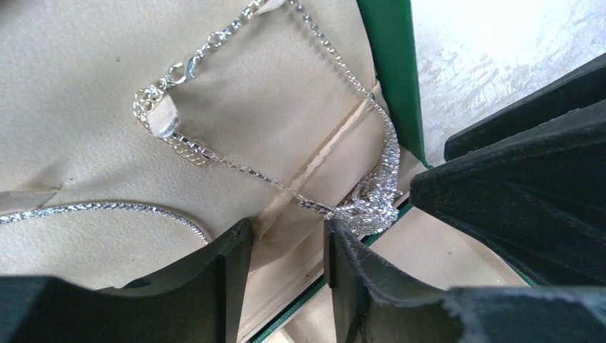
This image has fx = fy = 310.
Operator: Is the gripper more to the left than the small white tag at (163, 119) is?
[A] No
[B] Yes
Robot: [A]
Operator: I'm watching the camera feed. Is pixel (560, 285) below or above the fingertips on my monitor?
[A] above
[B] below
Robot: [B]
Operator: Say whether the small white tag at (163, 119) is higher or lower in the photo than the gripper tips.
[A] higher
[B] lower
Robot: [A]
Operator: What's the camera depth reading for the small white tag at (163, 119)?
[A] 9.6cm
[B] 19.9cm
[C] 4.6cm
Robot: [A]
